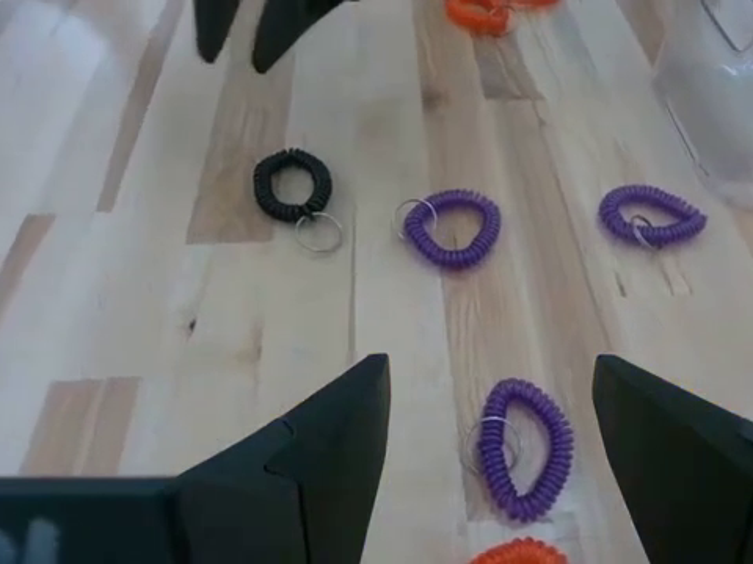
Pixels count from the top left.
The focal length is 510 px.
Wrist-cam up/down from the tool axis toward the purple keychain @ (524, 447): Down.
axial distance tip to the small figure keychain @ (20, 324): Not in view.
